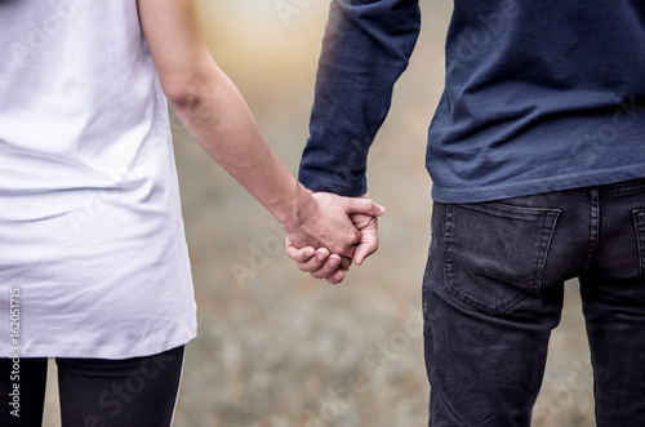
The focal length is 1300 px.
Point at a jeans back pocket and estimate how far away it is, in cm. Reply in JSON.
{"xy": [496, 253], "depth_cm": 168.3}
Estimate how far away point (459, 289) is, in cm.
171.9
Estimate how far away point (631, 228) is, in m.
1.640
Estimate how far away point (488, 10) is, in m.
1.661
